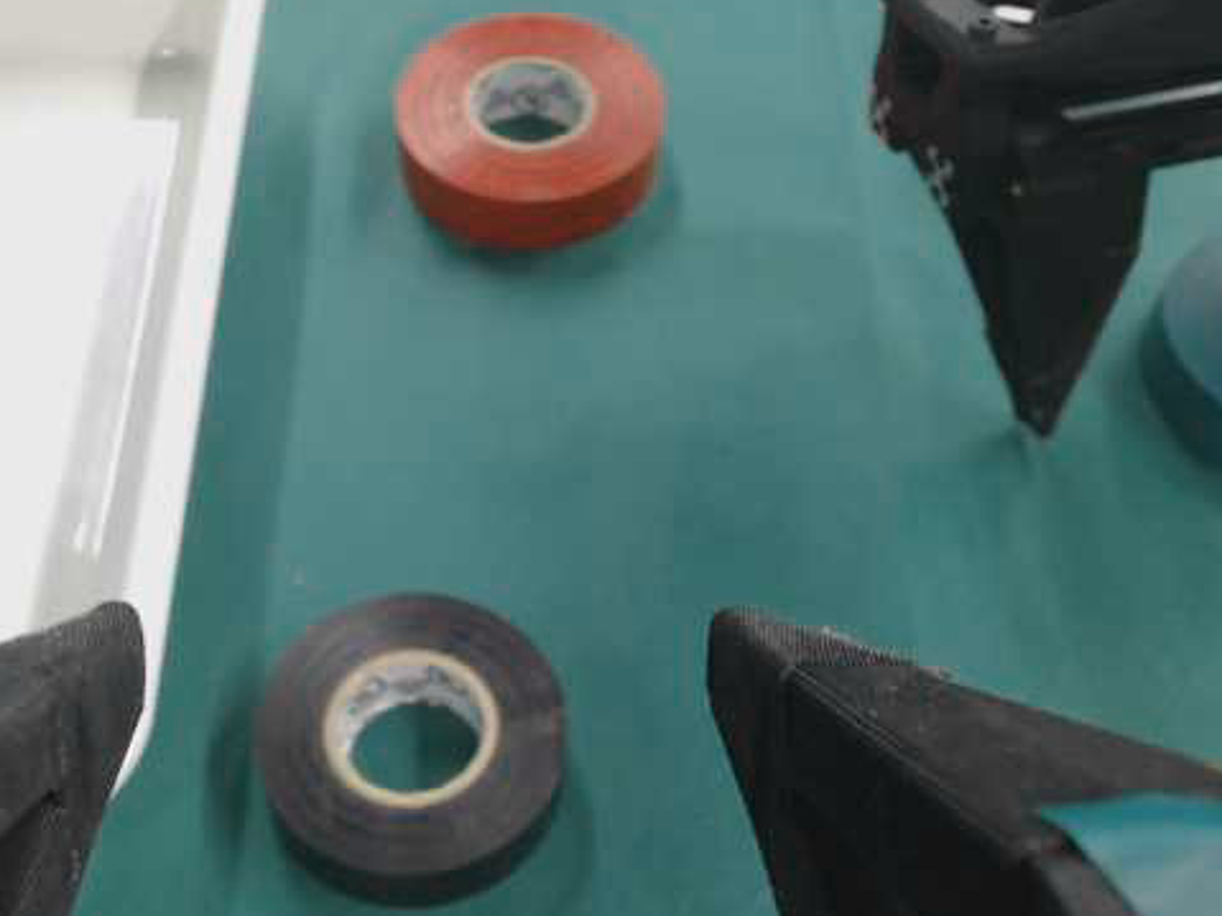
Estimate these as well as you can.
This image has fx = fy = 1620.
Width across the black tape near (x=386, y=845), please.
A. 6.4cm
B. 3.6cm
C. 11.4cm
A

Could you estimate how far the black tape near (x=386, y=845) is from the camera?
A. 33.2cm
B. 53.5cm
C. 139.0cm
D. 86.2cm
A

